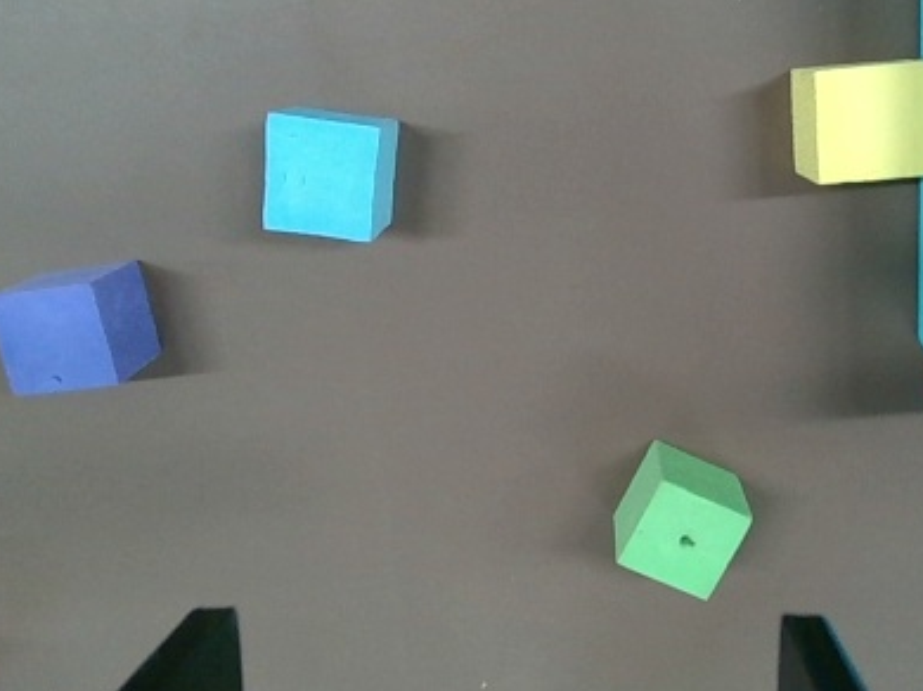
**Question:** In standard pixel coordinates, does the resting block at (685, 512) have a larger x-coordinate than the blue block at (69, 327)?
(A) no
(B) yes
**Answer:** (B)

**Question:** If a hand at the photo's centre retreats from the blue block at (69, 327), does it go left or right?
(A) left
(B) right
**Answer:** (B)

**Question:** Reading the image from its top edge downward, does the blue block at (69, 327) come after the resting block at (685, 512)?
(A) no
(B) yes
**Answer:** (A)

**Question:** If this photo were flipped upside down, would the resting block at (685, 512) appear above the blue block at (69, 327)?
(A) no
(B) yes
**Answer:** (B)

